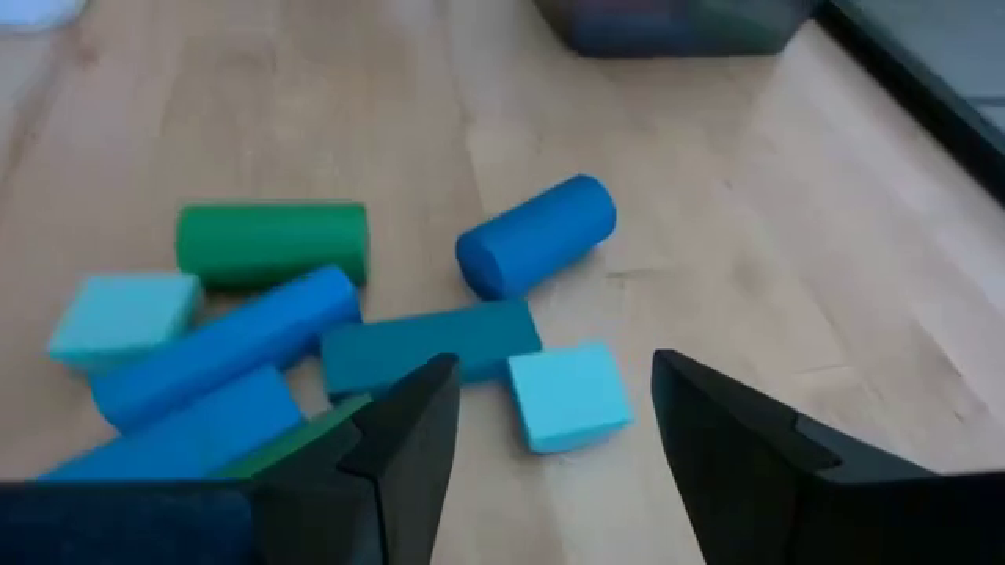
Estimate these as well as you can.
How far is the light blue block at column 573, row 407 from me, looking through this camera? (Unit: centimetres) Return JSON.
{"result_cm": 16.2}
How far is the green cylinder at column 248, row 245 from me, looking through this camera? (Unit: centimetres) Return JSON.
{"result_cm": 17.2}
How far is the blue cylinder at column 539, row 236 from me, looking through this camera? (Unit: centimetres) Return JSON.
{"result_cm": 19.2}
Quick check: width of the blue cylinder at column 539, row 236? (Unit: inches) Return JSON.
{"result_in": 1.1}
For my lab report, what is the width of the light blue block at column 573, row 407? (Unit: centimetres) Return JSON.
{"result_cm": 3.6}
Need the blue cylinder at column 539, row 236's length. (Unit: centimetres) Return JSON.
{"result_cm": 6.9}
